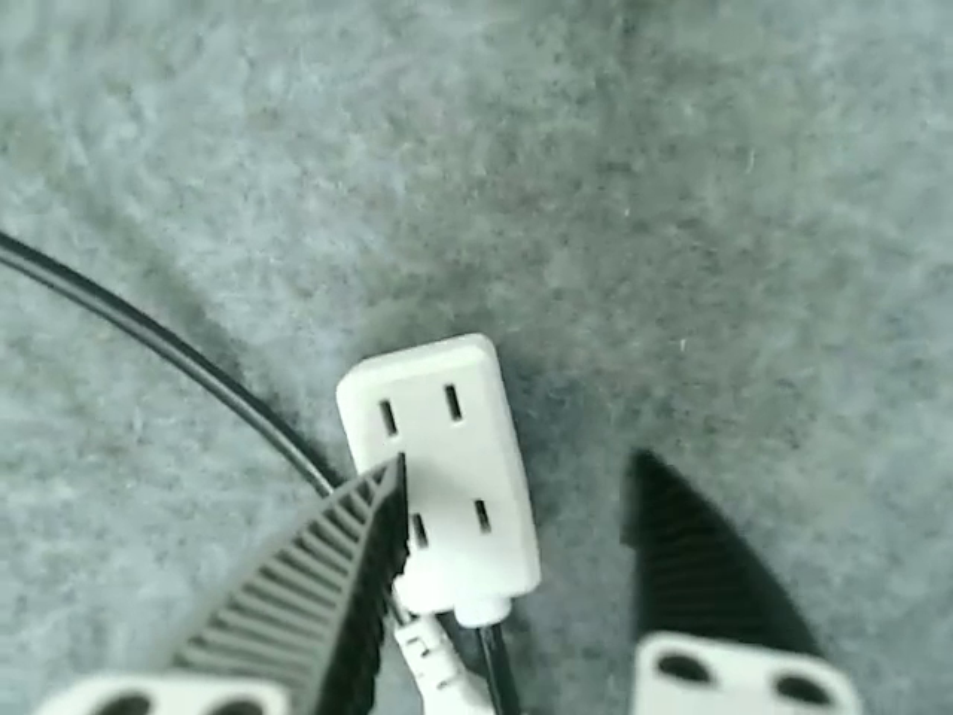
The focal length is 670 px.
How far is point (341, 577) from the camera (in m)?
0.091
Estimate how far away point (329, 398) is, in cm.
13.4
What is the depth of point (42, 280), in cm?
12.3
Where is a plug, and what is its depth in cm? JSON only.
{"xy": [428, 402], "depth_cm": 12.0}
